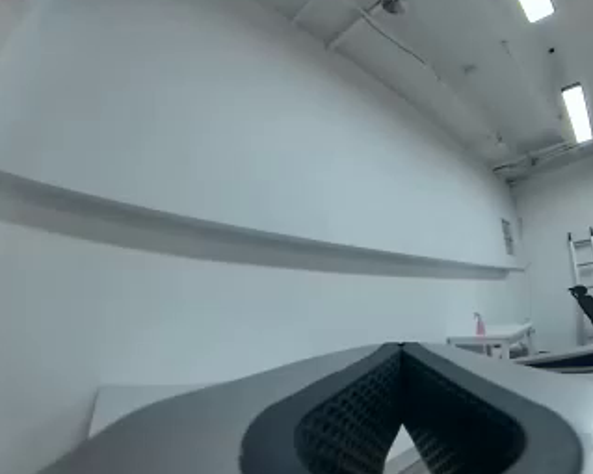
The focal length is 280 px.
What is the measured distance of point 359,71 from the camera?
212.3 centimetres

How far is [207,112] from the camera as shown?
1400mm

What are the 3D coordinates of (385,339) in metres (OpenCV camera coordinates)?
(0.601, 0.751, 1.906)

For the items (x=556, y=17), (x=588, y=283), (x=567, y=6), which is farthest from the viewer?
(x=588, y=283)

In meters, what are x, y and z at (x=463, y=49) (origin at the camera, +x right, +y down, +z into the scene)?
(1.374, -1.703, 1.852)

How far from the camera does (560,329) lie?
112.90 inches

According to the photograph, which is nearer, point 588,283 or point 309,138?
point 309,138

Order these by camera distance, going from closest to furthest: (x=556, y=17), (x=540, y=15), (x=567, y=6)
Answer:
(x=540, y=15) < (x=567, y=6) < (x=556, y=17)

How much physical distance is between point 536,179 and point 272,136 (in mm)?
4420

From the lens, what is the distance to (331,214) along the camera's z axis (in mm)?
1689

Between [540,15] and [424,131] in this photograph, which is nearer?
[540,15]

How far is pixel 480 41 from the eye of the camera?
1.727 meters

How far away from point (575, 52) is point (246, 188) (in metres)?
3.251

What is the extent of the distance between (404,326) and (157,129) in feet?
6.600

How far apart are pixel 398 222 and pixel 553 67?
2.406 metres

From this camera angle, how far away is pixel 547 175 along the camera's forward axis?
10.566 feet

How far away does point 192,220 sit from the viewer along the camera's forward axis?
52.87 inches

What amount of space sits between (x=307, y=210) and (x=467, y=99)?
2309mm

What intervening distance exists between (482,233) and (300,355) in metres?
2.514

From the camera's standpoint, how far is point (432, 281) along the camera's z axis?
90.50 inches

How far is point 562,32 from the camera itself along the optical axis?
4.440ft

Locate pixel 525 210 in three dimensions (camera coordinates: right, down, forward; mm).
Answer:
(3679, -373, 3539)

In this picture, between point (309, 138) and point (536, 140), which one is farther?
point (536, 140)
